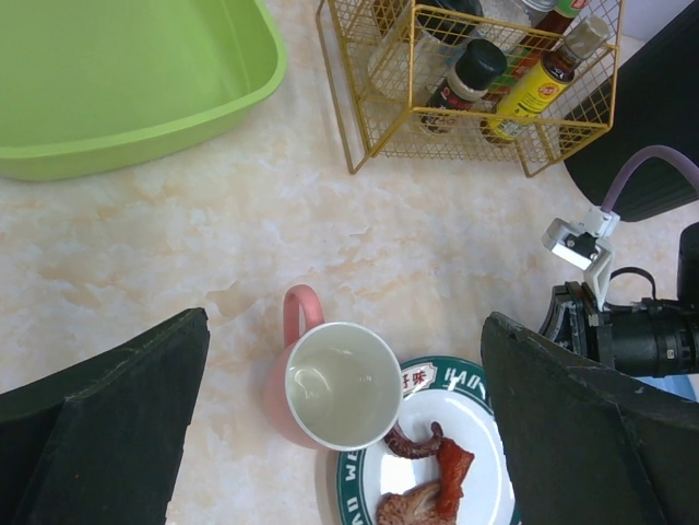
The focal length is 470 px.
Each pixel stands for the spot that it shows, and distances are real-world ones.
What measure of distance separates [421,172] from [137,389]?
18.43 inches

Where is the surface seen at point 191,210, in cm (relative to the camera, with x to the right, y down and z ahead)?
(-13.8, -4.5, 40.8)

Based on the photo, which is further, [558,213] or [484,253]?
[558,213]

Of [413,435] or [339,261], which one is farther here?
[339,261]

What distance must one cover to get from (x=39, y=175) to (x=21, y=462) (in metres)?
0.344

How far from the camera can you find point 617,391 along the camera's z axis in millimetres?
85

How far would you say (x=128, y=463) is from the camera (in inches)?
3.75

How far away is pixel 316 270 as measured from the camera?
17.21 inches

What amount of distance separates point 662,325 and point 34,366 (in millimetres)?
469

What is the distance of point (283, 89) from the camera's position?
0.494m

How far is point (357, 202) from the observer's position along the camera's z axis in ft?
1.582

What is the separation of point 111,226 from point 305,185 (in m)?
0.179

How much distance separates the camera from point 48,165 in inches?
12.64

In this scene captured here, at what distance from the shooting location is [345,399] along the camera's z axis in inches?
14.24

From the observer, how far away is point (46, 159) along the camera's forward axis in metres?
0.305

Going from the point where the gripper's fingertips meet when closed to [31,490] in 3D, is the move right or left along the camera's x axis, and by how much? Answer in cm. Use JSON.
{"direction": "left", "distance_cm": 4.2}

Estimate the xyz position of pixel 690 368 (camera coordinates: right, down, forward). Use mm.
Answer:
(264, 82, 367)

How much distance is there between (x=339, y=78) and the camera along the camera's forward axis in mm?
531

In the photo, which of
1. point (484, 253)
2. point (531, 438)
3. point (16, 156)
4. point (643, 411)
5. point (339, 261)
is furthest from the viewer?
point (484, 253)

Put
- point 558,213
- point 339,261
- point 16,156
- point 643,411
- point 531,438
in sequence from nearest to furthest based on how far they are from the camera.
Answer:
point 643,411
point 531,438
point 16,156
point 339,261
point 558,213

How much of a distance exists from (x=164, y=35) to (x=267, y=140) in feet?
0.467

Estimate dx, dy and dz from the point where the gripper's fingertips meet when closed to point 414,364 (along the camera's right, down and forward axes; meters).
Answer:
(0.061, 0.072, 0.276)

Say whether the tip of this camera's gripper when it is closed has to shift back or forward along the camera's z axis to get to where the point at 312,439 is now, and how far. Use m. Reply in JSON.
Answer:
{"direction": "forward", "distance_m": 0.135}

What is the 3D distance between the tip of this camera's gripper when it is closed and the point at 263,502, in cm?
26.7

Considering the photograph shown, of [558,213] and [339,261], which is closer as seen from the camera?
[339,261]

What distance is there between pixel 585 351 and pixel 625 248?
314 mm

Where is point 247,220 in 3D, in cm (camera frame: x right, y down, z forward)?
(-9.3, -3.8, 42.6)
